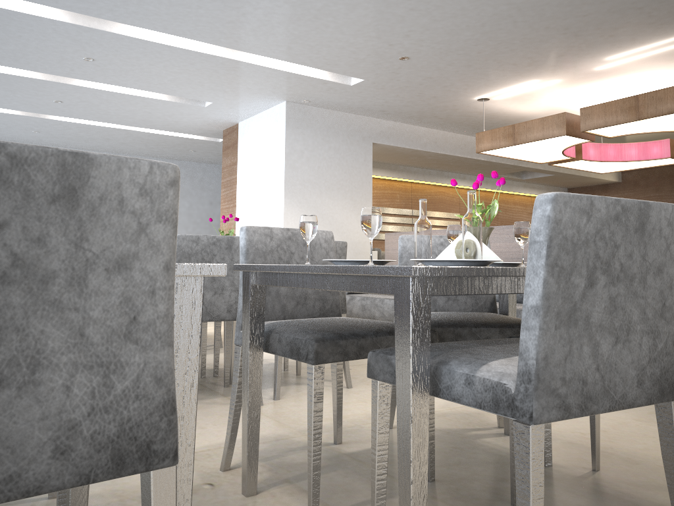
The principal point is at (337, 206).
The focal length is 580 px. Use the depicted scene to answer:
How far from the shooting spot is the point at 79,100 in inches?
265

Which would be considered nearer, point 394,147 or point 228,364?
point 228,364

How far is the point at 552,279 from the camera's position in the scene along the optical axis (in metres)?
0.96

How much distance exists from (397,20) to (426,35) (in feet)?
1.33

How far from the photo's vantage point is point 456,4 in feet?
13.7

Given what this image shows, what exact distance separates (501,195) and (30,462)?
10.5 metres

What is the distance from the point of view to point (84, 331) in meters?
0.67

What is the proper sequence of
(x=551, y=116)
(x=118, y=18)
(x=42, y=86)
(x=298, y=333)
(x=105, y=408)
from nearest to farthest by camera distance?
(x=105, y=408) < (x=298, y=333) < (x=118, y=18) < (x=551, y=116) < (x=42, y=86)

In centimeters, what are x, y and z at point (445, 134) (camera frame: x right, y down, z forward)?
(151, -100, 807)

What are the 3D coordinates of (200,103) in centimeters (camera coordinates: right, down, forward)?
(-163, -123, 694)

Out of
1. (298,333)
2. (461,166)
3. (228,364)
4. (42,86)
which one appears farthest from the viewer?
(461,166)

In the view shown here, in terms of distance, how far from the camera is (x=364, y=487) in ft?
5.47

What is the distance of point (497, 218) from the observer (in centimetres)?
1045

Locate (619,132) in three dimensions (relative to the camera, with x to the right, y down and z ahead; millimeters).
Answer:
(2652, -703, 5458)

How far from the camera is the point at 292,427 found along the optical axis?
227 cm

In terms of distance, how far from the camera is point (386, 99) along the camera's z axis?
21.5 feet

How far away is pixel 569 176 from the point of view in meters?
9.86

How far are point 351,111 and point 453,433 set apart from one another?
529cm

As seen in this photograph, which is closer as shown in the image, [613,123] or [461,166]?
[613,123]

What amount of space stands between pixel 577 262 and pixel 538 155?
19.7ft

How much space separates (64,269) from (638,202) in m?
0.95

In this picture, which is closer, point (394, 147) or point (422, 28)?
point (422, 28)

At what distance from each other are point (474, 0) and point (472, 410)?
283 cm
